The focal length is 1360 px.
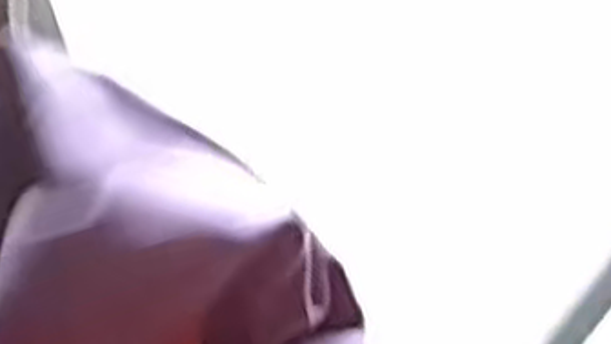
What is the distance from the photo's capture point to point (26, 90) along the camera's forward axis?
0.395 meters

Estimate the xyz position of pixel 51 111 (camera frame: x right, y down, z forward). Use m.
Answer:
(-0.074, -0.018, 0.393)

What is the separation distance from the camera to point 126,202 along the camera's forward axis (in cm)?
36.9

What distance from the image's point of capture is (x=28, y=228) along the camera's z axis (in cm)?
36.7

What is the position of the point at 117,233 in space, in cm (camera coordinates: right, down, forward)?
(-5.1, 1.7, 36.8)

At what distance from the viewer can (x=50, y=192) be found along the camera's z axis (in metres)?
0.375

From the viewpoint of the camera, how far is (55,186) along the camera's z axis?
1.228 ft

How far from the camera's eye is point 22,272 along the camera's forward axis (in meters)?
0.361

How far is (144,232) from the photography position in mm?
371

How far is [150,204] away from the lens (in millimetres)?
372

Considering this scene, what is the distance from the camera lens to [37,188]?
1.234ft
